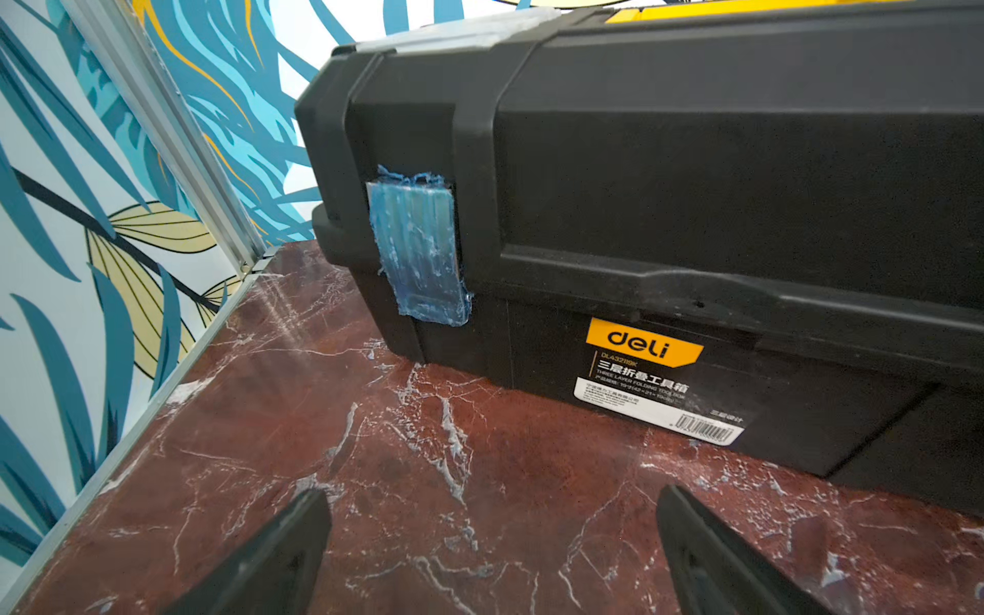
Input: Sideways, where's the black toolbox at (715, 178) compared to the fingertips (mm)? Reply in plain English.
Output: In the left-right direction, the black toolbox at (715, 178) is displaced from the claw by 73 millimeters to the right.
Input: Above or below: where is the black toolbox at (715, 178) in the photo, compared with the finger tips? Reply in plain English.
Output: In the photo, the black toolbox at (715, 178) is above the finger tips.
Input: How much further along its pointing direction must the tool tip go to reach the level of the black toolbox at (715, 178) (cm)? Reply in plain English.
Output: The remaining forward travel before the fingers are even with the black toolbox at (715, 178) is 5.6 centimeters.
